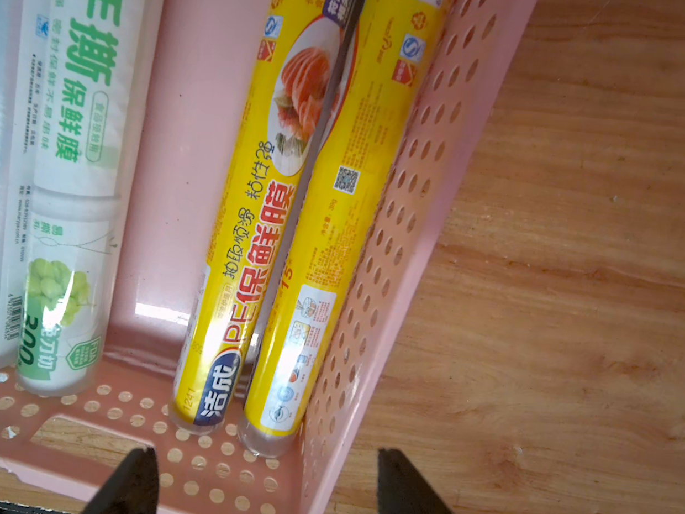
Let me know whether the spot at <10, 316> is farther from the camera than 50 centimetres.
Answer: no
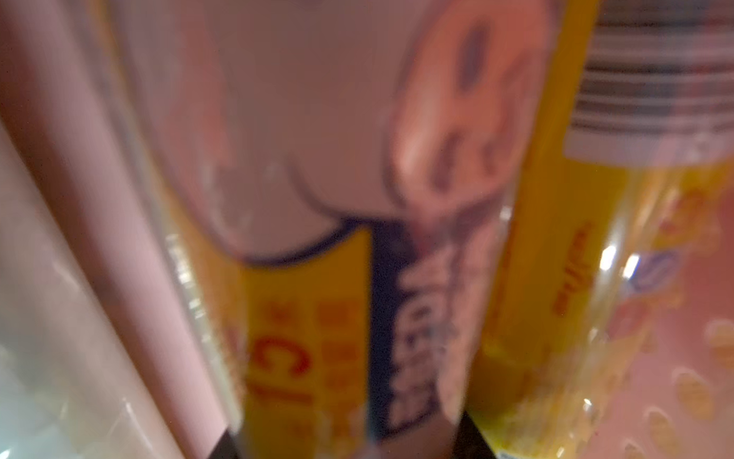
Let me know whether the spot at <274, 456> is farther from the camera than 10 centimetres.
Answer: no
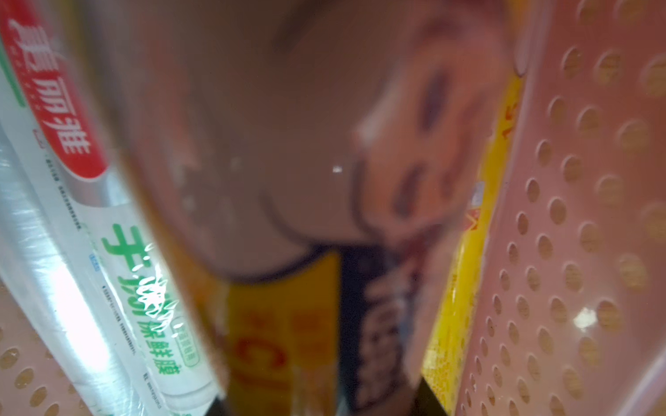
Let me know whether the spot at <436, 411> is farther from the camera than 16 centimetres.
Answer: no
